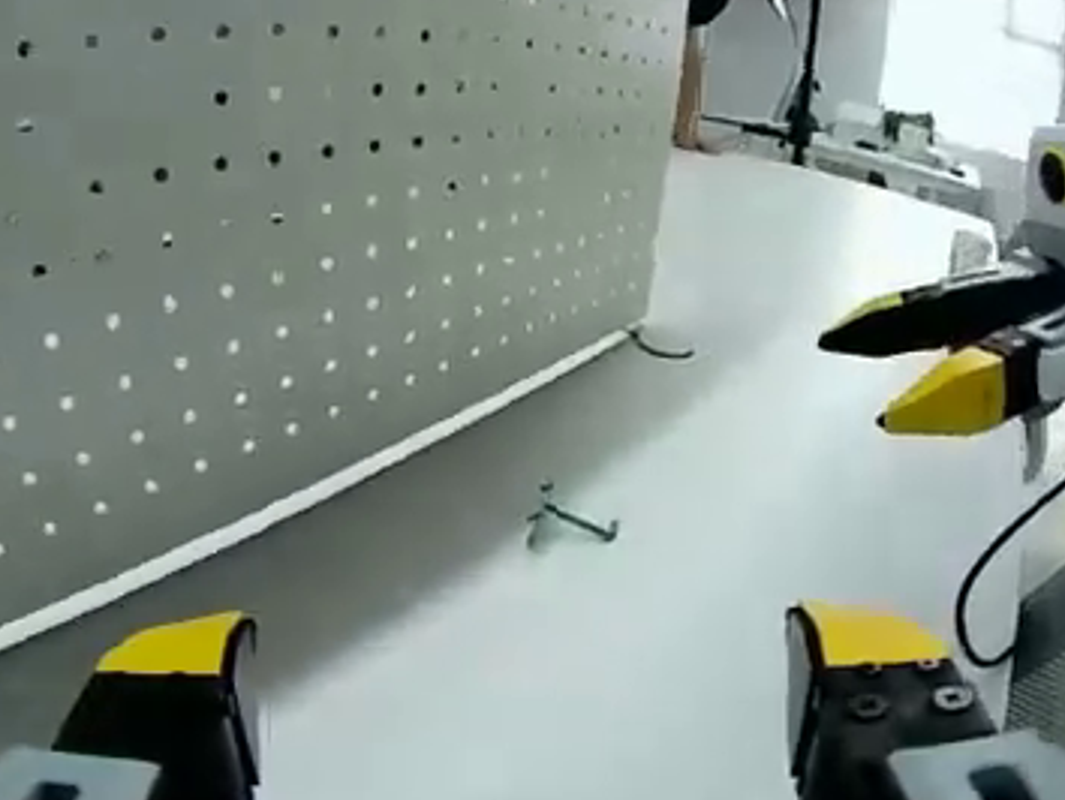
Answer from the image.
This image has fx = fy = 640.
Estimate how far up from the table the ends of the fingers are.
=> 12.8 cm
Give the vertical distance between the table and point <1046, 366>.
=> 15.4 cm
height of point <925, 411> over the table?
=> 13.1 cm
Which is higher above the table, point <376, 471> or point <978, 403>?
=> point <978, 403>
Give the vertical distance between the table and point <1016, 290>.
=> 16.1 cm
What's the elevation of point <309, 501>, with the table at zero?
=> 0.0 cm
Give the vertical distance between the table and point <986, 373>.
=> 14.8 cm
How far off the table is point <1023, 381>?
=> 14.7 cm
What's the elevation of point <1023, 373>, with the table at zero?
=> 15.0 cm
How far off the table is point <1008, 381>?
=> 14.7 cm
